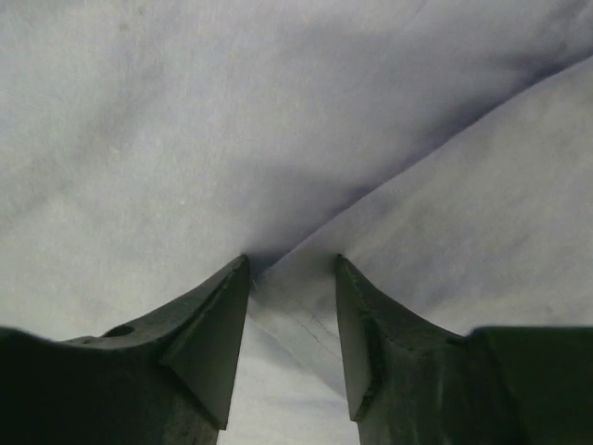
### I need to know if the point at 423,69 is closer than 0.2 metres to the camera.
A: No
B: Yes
B: Yes

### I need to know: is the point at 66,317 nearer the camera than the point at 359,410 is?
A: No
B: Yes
A: No

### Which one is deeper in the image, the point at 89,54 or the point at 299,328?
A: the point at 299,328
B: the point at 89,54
A: the point at 299,328

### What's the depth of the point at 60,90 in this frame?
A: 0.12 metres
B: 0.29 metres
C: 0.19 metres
A: 0.12 metres

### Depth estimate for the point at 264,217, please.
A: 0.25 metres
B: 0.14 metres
B: 0.14 metres

